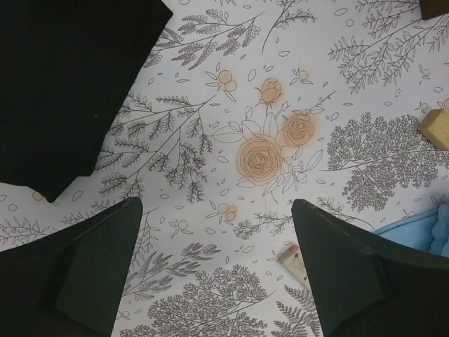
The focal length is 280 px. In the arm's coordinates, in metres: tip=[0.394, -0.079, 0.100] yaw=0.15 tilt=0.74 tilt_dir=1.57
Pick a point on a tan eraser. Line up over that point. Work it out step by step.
Tan eraser: pixel (433, 126)
Spot straight below the gripper: (204, 178)
Gap right in the picture: about 0.194 m
Gap up in the picture: about 0.045 m
Picture right, in the arm's axes = (cos(yaw), sin(yaw)) = (cos(0.15), sin(0.15)) = (0.989, 0.149)
Picture up, in the arm's axes = (-sin(yaw), cos(yaw)) = (-0.149, 0.989)
Move = gap right * picture right + gap up * picture up = 0.194 * (0.989, 0.149) + 0.045 * (-0.149, 0.989) = (0.185, 0.073) m
Target = tip + move = (0.394, -0.079) + (0.185, 0.073) = (0.579, -0.006) m
Distance to move = sqrt(0.185^2 + 0.073^2) = 0.199 m
Lined up to begin with (within 0.02 m)? 0.199 >= 0.02, so no
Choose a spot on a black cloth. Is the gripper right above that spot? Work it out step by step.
Black cloth: pixel (74, 55)
Spot straight below the gripper: (204, 178)
Gap right in the picture: about -0.091 m
Gap up in the picture: about 0.090 m
Picture right, in the arm's axes = (cos(yaw), sin(yaw)) = (cos(0.15), sin(0.15)) = (0.989, 0.149)
Picture up, in the arm's axes = (-sin(yaw), cos(yaw)) = (-0.149, 0.989)
Move = gap right * picture right + gap up * picture up = -0.091 * (0.989, 0.149) + 0.090 * (-0.149, 0.989) = (-0.103, 0.075) m
Target = tip + move = (0.394, -0.079) + (-0.103, 0.075) = (0.291, -0.004) m
Distance to move = sqrt((-0.103)^2 + 0.075^2) = 0.127 m
Lined up (within 0.02 m)? 0.127 >= 0.02, so no
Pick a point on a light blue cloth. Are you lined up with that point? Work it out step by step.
Light blue cloth: pixel (423, 232)
Spot straight below the gripper: (204, 178)
Gap right in the picture: about 0.206 m
Gap up in the picture: about -0.053 m
Picture right, in the arm's axes = (cos(yaw), sin(yaw)) = (cos(0.15), sin(0.15)) = (0.989, 0.149)
Picture up, in the arm's axes = (-sin(yaw), cos(yaw)) = (-0.149, 0.989)
Move = gap right * picture right + gap up * picture up = 0.206 * (0.989, 0.149) + (-0.053) * (-0.149, 0.989) = (0.212, -0.022) m
Target = tip + move = (0.394, -0.079) + (0.212, -0.022) = (0.606, -0.101) m
Distance to move = sqrt(0.212^2 + (-0.022)^2) = 0.213 m
Lined up (within 0.02 m)? 0.213 >= 0.02, so no
